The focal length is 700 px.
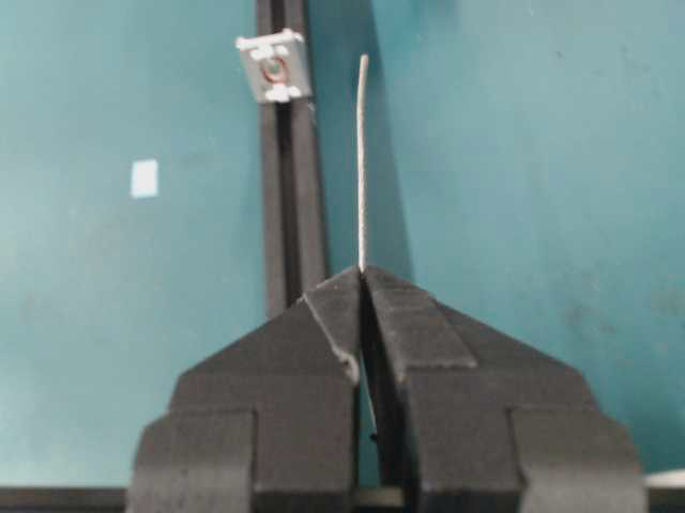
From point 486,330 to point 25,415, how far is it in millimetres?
203

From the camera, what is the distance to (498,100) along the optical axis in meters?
0.285

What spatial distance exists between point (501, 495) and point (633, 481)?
13 mm

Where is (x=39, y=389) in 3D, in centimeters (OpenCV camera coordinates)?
(-10.9, 4.5, 25.3)

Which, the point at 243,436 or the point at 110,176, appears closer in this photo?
the point at 243,436

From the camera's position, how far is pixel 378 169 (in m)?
0.278

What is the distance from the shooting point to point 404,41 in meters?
0.311

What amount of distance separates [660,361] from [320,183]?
0.126 meters

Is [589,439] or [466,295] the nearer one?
[589,439]

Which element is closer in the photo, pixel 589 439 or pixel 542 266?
pixel 589 439

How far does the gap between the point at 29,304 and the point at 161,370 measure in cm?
6.7

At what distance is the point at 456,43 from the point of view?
30.5 cm

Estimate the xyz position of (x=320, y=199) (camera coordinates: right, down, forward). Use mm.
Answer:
(-6, -23, 234)

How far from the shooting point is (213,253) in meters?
0.270

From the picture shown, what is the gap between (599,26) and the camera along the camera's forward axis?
0.296 m

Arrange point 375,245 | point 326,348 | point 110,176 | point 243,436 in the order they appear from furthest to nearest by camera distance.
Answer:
point 110,176 > point 375,245 > point 326,348 > point 243,436

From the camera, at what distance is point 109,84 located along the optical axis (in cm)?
32.7

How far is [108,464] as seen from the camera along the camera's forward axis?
0.234m

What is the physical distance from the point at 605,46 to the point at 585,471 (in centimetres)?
26.4

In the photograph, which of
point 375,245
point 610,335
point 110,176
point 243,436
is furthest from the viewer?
point 110,176

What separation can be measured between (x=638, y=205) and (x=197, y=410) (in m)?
0.218

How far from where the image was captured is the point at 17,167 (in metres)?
0.309

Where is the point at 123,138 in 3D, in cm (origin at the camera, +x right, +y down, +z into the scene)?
(-9.5, -5.7, 30.8)
